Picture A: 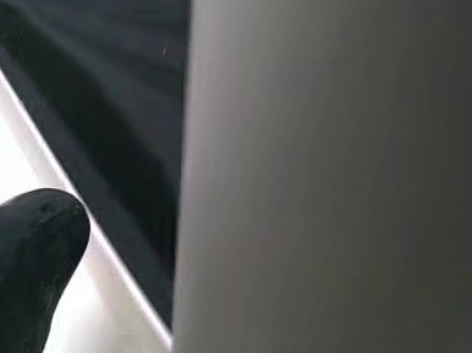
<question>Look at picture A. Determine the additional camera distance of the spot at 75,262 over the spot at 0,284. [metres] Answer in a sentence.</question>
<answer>The spot at 75,262 is more remote from the camera than the spot at 0,284 by 0.025 meters.</answer>
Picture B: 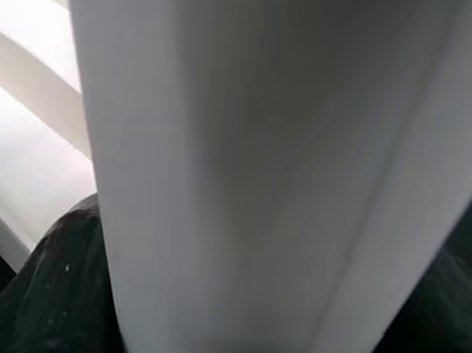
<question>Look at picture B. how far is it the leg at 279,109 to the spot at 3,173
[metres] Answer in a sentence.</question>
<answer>From the leg at 279,109 to the spot at 3,173 it is 0.152 meters.</answer>
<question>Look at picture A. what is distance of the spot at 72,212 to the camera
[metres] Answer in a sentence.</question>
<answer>The spot at 72,212 appears at a camera distance of 0.090 meters.</answer>
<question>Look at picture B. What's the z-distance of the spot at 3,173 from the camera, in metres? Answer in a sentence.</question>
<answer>The image puts the spot at 3,173 at a depth of 0.174 meters.</answer>
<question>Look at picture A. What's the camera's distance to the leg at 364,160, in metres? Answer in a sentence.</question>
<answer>From where the picture was taken, the leg at 364,160 is about 0.046 meters away.</answer>
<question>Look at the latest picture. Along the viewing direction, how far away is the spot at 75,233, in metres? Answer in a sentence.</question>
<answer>The depth of the spot at 75,233 is 0.067 meters.</answer>
